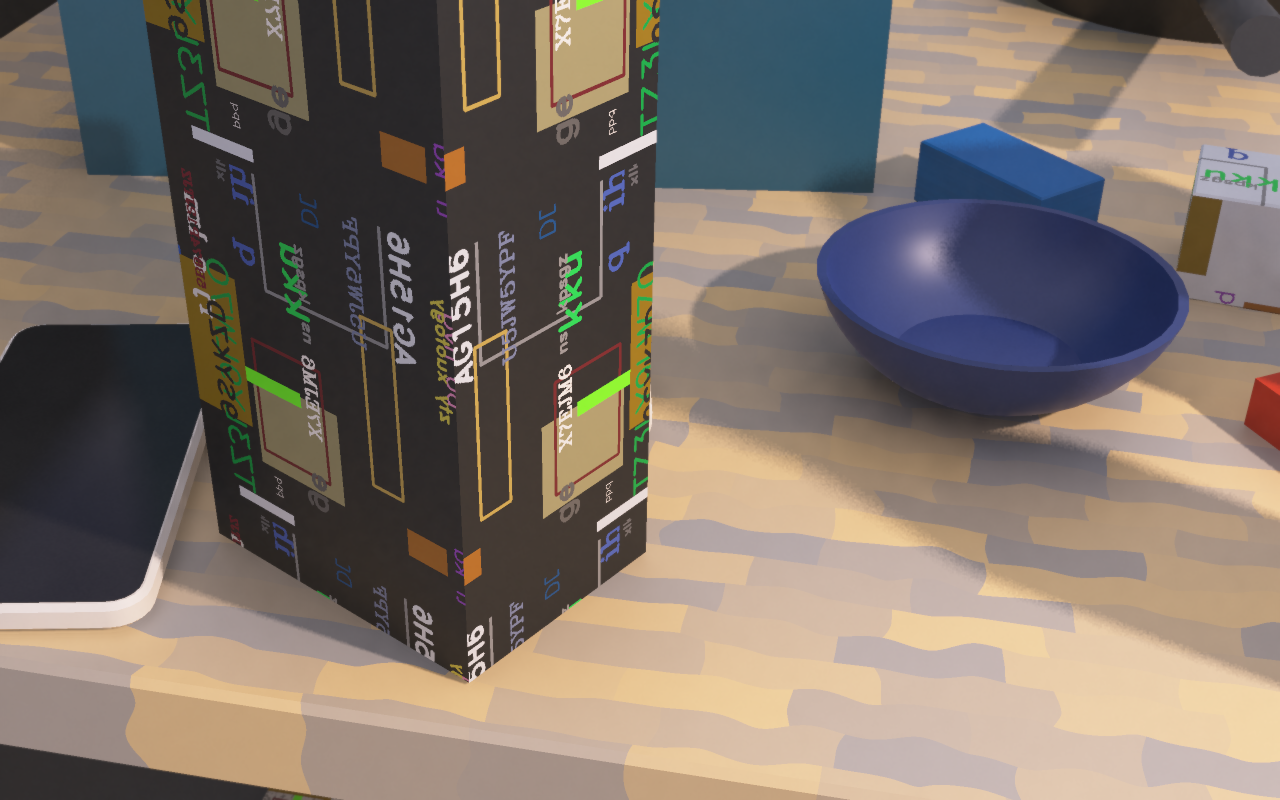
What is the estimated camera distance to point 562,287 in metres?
0.371

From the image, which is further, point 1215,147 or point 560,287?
point 1215,147

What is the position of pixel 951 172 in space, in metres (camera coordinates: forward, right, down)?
(0.610, 0.114, -0.083)

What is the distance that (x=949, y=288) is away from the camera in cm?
55.2

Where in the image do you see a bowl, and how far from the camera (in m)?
(1000, 303), 0.550 m

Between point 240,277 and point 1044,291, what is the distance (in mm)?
276

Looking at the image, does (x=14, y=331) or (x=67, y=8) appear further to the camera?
(x=67, y=8)

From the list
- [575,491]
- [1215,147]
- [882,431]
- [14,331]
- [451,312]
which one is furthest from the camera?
[1215,147]

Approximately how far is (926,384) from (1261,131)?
0.298 m

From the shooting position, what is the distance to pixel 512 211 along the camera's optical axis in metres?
0.348

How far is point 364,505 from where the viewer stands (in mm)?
395

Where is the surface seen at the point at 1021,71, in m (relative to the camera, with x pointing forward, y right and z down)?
(0.749, 0.171, -0.147)

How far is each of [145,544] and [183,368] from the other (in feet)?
0.289

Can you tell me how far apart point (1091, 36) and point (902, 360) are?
14.88 inches

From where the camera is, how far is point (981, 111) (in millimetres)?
708

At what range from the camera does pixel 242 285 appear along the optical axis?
1.278 feet

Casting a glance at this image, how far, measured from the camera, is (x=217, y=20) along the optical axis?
0.354 meters

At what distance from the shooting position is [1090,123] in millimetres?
699
